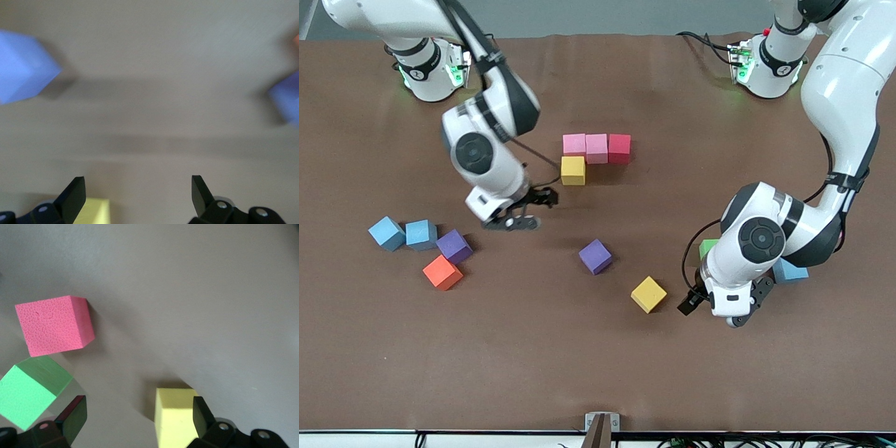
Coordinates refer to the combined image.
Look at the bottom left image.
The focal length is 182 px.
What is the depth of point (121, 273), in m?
0.25
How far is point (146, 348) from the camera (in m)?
0.28
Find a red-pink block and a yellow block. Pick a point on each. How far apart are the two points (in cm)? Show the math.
Red-pink block: at (53, 324), depth: about 19.9 cm
Yellow block: at (175, 418), depth: about 23.1 cm
Difference in the image plane: about 18.2 cm
Depth difference = 23.1 - 19.9 = 3.2 cm
Straight-line distance = sqrt(difference in the image plane^2 + depth difference^2) = sqrt(18.2^2 + 3.2^2) = 18.5 cm
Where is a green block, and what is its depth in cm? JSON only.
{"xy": [33, 392], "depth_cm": 20.9}
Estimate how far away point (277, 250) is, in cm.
26.5
